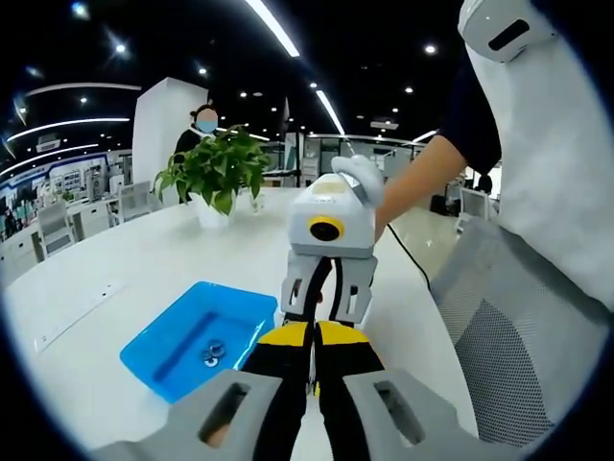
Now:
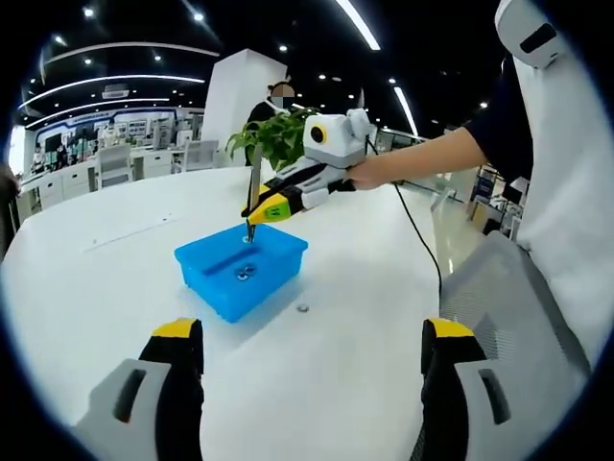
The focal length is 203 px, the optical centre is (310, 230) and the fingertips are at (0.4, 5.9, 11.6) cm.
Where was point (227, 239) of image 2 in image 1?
[178, 314]
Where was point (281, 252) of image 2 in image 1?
[247, 315]
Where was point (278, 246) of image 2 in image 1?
[240, 307]
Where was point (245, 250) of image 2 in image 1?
[200, 320]
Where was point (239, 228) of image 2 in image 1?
[187, 294]
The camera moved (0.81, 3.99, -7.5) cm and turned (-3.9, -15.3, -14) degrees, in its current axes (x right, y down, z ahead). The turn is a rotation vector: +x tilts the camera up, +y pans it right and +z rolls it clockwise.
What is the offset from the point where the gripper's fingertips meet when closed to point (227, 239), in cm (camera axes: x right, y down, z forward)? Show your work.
Match in image 1: (178, 314)
Lens distortion: too large to triangulate
Depth ≈ 31.1 cm
Right of the camera ≈ -13.6 cm
Down from the camera ≈ 1.4 cm
From the fingertips = (right, down, depth) − fingertips = (-13.6, 1.4, 31.1) − (0.4, 5.9, 11.6) = (-14.0, -4.5, 19.5) cm
Between the fingers? no
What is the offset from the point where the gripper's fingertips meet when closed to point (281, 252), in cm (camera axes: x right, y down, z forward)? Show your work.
Match in image 1: (247, 315)
Lens distortion: too large to triangulate
Depth ≈ 33.9 cm
Right of the camera ≈ -5.0 cm
Down from the camera ≈ 3.6 cm
From the fingertips = (right, down, depth) − fingertips = (-5.0, 3.6, 33.9) − (0.4, 5.9, 11.6) = (-5.4, -2.3, 22.3) cm
Between the fingers? no
